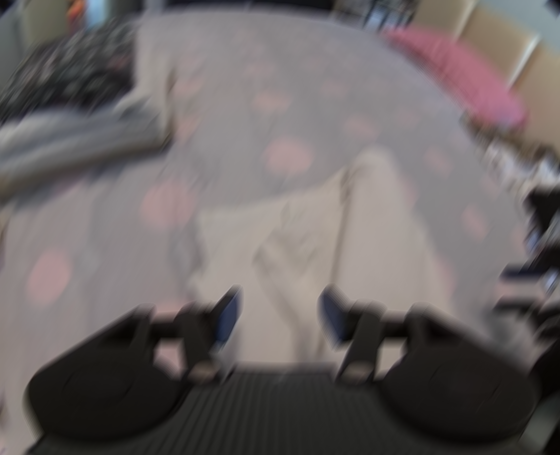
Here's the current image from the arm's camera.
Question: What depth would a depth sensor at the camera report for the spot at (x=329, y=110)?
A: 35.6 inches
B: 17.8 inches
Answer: B: 17.8 inches

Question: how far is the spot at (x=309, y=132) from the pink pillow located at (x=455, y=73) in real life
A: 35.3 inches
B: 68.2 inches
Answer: A: 35.3 inches

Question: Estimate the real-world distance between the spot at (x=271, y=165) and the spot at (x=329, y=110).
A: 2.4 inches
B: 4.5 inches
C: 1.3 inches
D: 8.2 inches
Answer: D: 8.2 inches

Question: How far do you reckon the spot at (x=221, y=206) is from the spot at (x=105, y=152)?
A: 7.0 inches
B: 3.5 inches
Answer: A: 7.0 inches

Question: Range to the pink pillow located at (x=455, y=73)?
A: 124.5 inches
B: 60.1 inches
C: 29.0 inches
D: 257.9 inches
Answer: C: 29.0 inches

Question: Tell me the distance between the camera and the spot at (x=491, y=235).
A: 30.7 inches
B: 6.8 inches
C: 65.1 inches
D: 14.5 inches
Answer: D: 14.5 inches

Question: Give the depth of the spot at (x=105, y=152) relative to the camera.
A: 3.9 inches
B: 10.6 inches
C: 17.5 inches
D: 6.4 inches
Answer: B: 10.6 inches

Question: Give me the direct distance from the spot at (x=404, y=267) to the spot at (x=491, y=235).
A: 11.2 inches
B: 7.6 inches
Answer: A: 11.2 inches

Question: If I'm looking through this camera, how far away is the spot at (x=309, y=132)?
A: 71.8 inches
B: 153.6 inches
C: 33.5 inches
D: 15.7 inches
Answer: D: 15.7 inches

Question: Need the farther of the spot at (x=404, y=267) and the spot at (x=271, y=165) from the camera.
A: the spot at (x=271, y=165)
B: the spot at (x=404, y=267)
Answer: A: the spot at (x=271, y=165)

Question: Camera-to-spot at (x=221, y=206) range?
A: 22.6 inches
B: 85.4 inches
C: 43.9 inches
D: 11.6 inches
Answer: D: 11.6 inches

